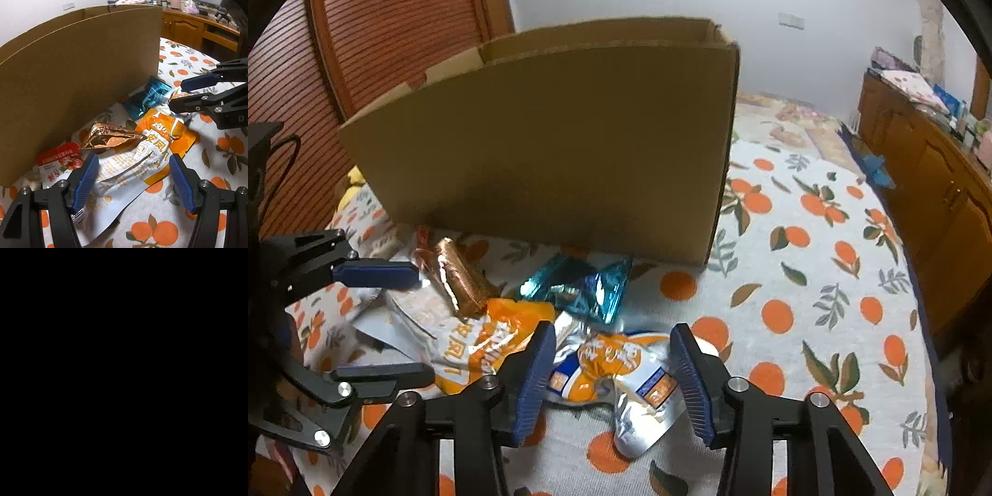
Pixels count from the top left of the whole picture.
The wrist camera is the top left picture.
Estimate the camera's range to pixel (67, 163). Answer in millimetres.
135 millimetres.
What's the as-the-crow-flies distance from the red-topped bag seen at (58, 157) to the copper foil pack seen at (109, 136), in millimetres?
63 millimetres.
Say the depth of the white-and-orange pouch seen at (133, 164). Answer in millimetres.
124 millimetres.
